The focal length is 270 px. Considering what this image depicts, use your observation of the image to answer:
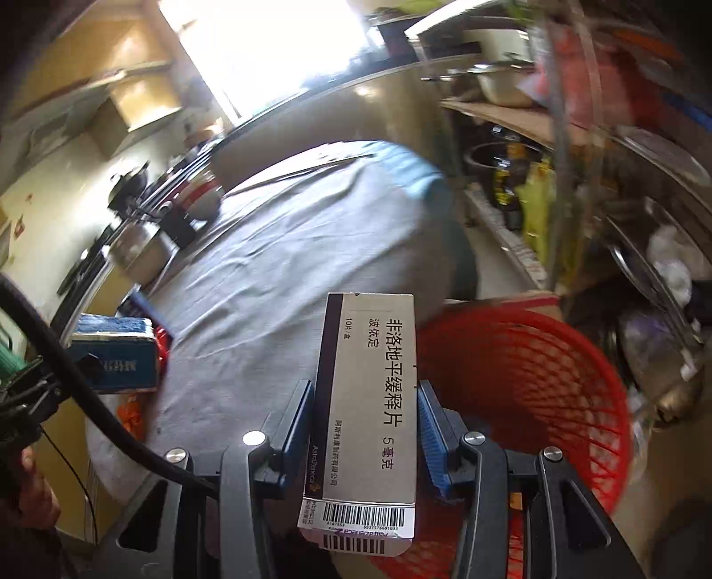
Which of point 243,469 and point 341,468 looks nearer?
point 243,469

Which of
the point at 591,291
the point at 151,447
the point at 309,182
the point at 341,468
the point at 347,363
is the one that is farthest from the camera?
the point at 591,291

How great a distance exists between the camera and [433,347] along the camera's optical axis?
242mm

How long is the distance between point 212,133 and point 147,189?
75.3cm

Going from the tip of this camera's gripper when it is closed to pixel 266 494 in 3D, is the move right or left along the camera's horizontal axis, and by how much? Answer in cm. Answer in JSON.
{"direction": "left", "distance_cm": 2.9}

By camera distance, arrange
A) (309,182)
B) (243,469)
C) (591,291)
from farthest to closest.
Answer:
(591,291) > (309,182) > (243,469)

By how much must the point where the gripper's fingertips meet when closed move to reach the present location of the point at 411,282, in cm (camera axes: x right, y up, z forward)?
(4.0, 6.2, 8.6)

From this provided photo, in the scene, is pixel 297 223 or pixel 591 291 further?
pixel 591 291

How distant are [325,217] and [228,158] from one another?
153.6cm

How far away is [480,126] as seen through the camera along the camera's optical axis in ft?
2.712

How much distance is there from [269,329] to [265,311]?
0.029 m

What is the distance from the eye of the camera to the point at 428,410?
0.098 m

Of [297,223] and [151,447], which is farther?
[297,223]

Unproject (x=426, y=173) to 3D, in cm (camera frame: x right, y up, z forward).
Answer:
(8.5, 18.1, 31.4)

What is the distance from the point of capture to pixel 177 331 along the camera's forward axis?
1.065ft

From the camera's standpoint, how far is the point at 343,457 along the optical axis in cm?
9.8

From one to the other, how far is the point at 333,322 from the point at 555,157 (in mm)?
467

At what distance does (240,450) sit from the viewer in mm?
71

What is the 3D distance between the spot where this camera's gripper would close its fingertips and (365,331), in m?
0.028

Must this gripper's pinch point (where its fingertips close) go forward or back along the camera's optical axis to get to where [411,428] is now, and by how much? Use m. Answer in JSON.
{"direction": "back", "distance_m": 0.026}

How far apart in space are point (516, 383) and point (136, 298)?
465mm

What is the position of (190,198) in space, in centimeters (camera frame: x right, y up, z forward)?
(-41.6, 28.2, 53.0)

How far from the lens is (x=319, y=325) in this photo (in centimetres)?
21.4

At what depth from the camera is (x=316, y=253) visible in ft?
0.954

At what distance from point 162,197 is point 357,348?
51.43 inches

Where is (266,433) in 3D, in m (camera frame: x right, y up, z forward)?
(-0.032, -0.040, 0.083)

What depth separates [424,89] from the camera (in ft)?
3.561
